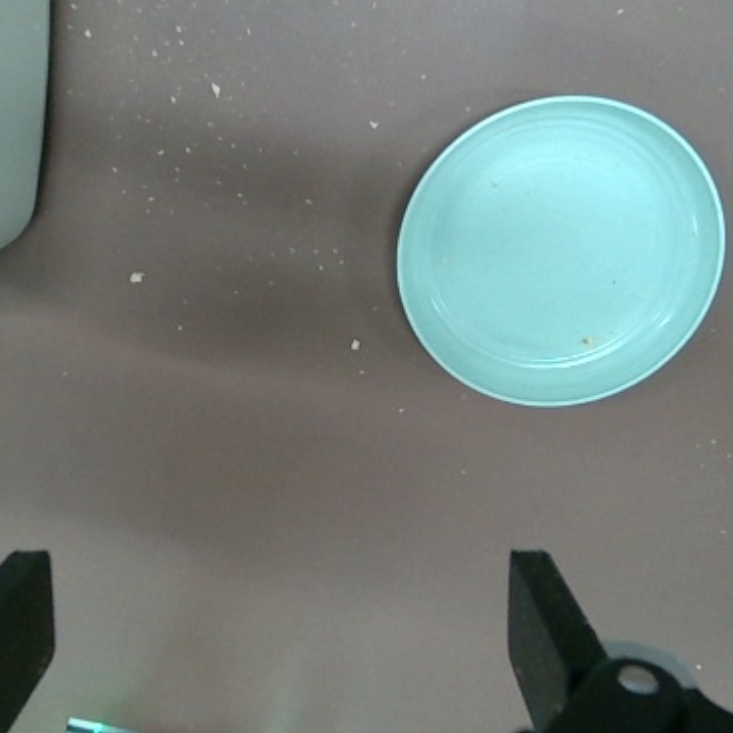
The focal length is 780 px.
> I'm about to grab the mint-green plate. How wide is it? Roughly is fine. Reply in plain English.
Around 20 cm, I'd say.
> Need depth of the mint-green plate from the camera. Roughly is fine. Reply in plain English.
49 cm.
